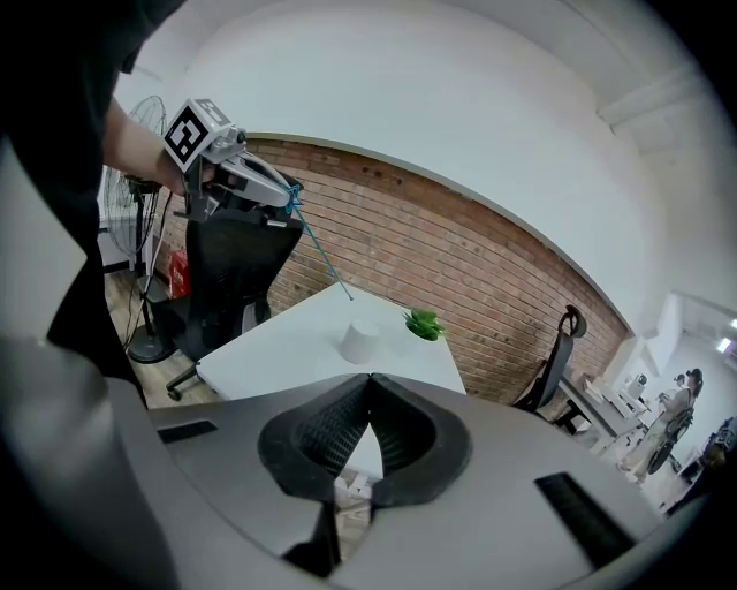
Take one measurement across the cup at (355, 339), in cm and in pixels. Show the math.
Actual size ≈ 8.2 cm
Edge pixels: (344, 334), (374, 349)
Size in the image = √((374 - 344)² + (349 - 334)²) = 34 px
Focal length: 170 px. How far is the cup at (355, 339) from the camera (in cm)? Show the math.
Distance = focal length × actual size / size in the image = 170 × 8.2 / 34 = 41.0 cm
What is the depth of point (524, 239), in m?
0.813
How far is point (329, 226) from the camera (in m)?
0.939
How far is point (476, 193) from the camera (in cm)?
69.3
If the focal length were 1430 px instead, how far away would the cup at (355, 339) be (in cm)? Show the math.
Distance = focal length × actual size / size in the image = 1430 × 8.2 / 34 = 344.9 cm
